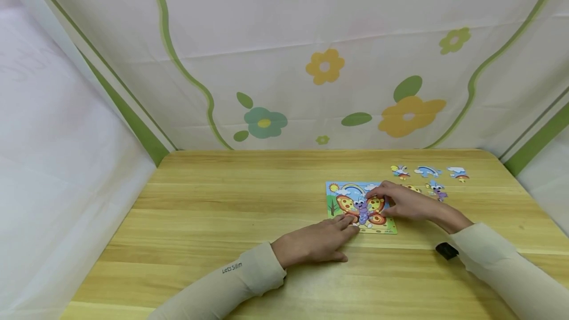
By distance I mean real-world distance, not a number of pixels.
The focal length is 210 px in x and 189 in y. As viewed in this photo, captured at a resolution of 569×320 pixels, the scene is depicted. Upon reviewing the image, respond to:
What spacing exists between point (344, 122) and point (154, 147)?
575 mm

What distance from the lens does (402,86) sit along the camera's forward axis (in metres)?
0.468

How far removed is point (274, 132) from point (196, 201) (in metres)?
0.303

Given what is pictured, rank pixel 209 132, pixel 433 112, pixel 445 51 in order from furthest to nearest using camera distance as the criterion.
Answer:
pixel 209 132 → pixel 433 112 → pixel 445 51

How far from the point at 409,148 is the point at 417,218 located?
0.307 metres

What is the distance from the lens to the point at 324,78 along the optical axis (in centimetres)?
46.1

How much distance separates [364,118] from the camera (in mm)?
553

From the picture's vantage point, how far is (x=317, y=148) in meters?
0.658

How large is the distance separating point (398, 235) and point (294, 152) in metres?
0.366

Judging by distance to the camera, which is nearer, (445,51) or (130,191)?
(445,51)

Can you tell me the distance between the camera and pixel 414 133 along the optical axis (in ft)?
1.919

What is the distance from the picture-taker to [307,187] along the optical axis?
0.557m

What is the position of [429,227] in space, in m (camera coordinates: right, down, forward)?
(0.317, 0.163, 0.452)

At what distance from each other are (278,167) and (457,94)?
0.481 metres

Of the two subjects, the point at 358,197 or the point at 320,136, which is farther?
the point at 320,136

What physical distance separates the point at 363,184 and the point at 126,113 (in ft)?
2.116

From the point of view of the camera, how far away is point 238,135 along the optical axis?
0.632 m

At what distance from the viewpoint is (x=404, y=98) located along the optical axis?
49.3 cm

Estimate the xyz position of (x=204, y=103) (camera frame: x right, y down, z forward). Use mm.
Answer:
(-208, -163, 536)

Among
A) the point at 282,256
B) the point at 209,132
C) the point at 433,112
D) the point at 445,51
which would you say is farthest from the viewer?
the point at 209,132

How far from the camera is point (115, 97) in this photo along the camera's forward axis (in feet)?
1.638

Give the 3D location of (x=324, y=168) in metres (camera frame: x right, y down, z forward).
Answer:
(0.114, 0.026, 0.600)

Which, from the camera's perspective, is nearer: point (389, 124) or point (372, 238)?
point (372, 238)
